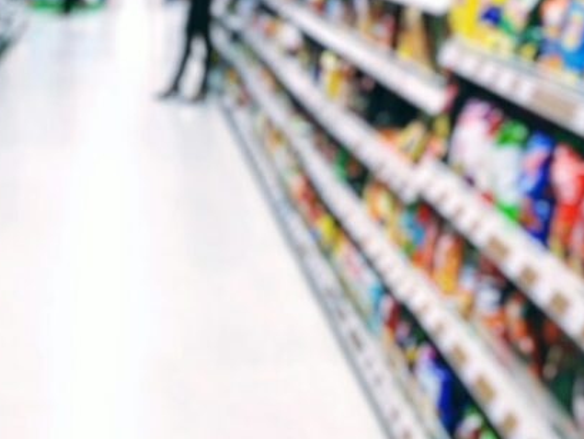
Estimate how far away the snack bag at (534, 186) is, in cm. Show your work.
Endpoints: (540, 131), (535, 238)
Actual span ≈ 22.8 cm
Span in the image = √((540 − 535)² + (238 − 131)²) = 107 px
Focal length ≈ 950 px
Depth = focal length × actual span / span in the image = 950 × 22.8 / 107 = 202.4 cm
